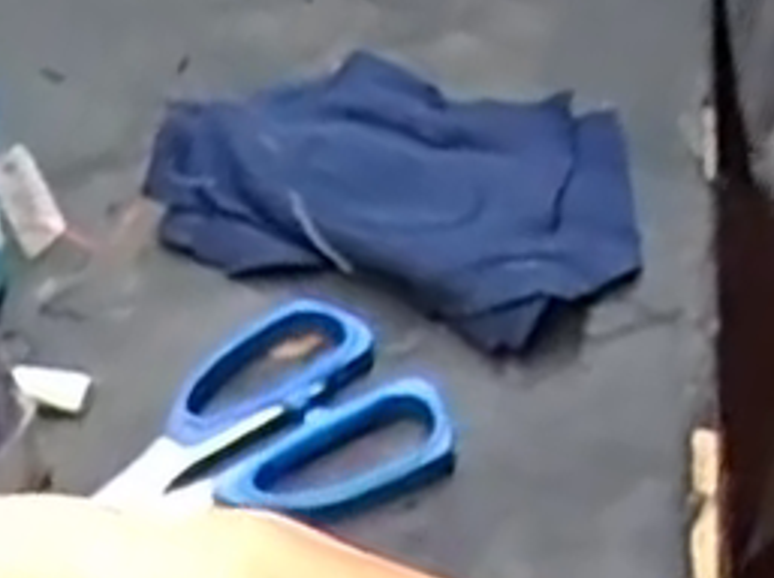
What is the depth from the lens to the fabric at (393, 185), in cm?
68.2
